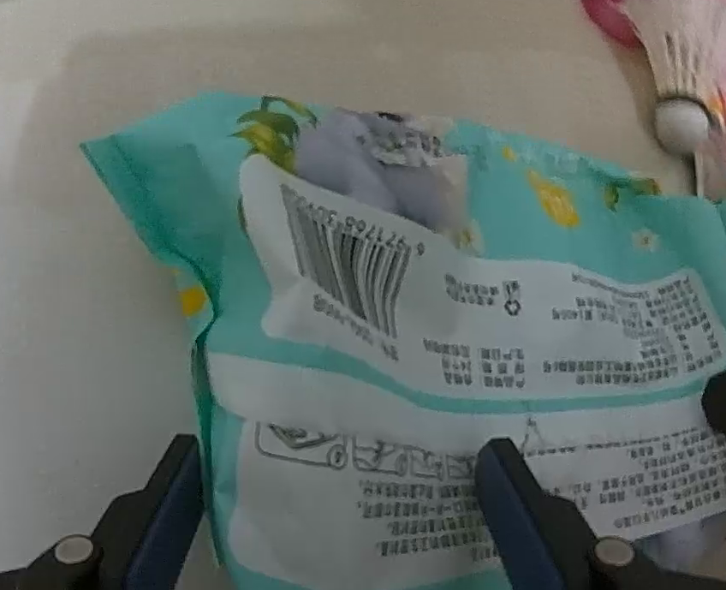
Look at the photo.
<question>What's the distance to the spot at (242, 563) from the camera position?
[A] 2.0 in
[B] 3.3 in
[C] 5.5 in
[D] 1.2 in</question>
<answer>B</answer>
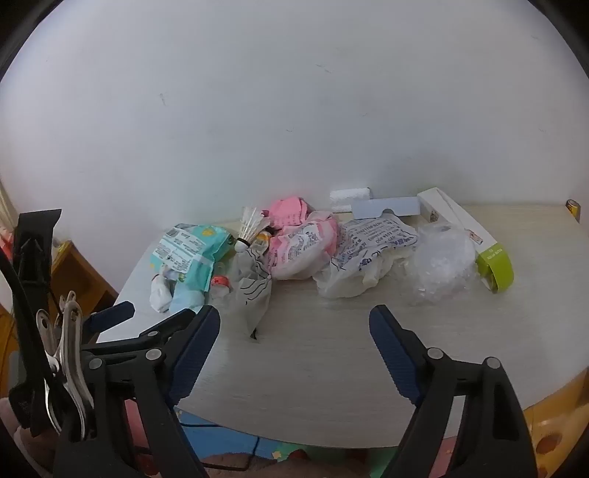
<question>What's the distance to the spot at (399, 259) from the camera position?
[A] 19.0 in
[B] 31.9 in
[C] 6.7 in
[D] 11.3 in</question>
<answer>D</answer>
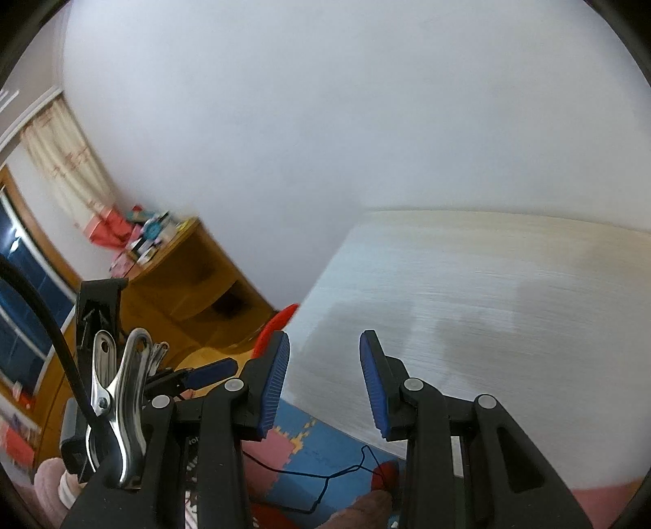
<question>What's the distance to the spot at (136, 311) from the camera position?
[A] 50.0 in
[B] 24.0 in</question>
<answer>A</answer>
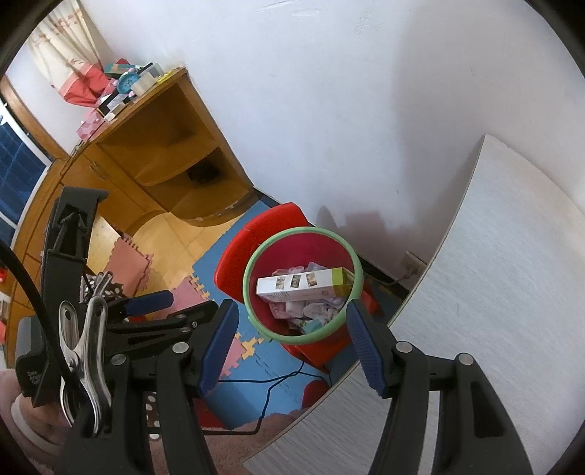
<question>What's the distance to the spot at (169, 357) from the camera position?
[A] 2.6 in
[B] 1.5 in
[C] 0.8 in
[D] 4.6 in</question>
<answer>A</answer>
